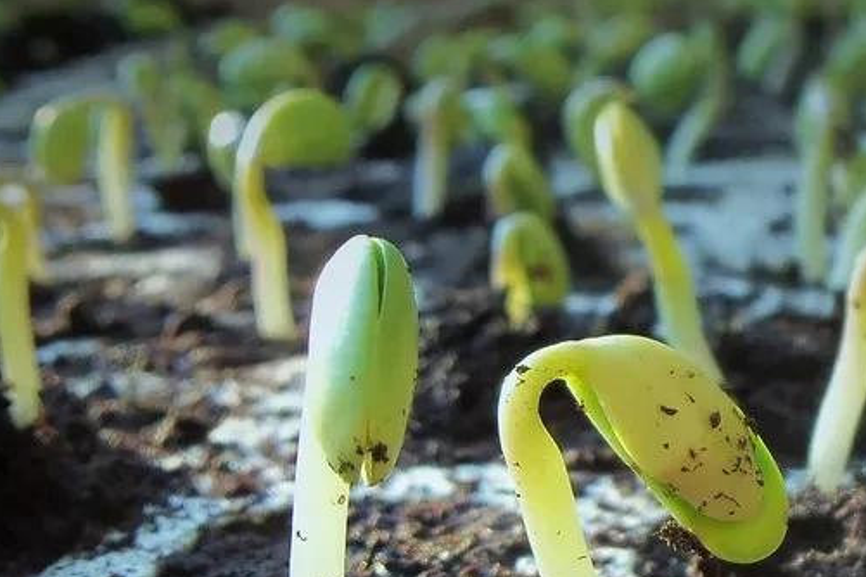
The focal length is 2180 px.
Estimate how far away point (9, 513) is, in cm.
26.4
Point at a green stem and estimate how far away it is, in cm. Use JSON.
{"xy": [571, 553], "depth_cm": 20.4}
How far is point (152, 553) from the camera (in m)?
0.26
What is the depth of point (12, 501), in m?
0.26
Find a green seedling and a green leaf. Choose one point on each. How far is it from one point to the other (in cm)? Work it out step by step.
Green seedling: pixel (343, 458), depth ≈ 18.1 cm
Green leaf: pixel (362, 358), depth ≈ 18.2 cm
Gap in the image plane ≈ 0.8 cm
Depth gap = 18.2 - 18.1 = 0.1 cm
Distance = sqrt(gap in the image plane^2 + depth gap^2) = sqrt(0.8^2 + 0.1^2) = 0.8 cm
